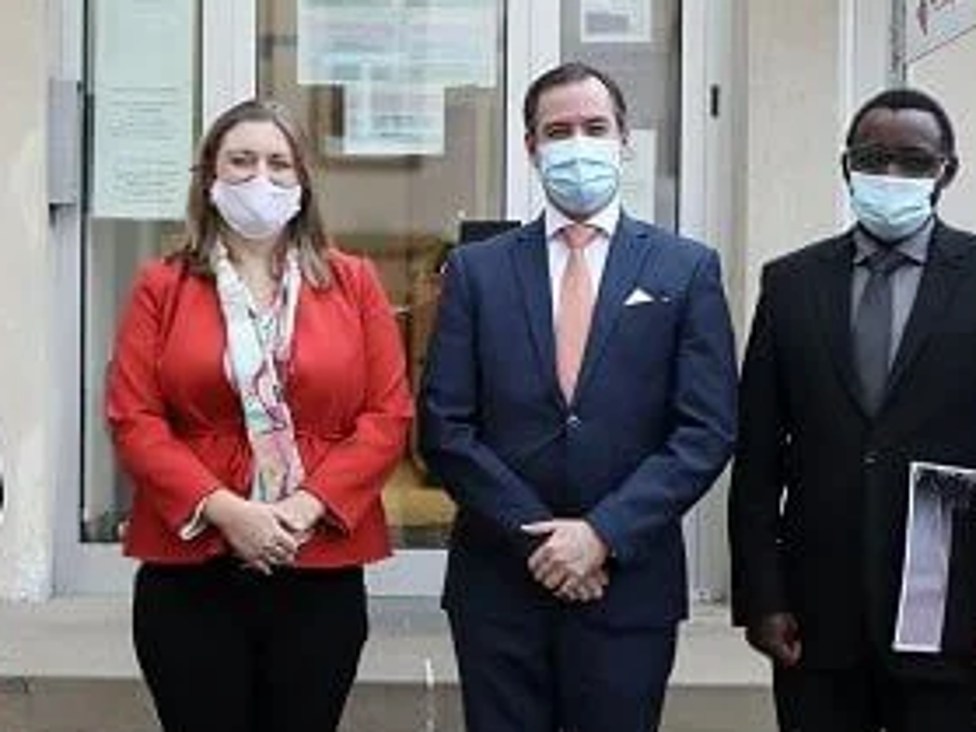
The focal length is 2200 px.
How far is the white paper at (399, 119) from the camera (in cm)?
757.4
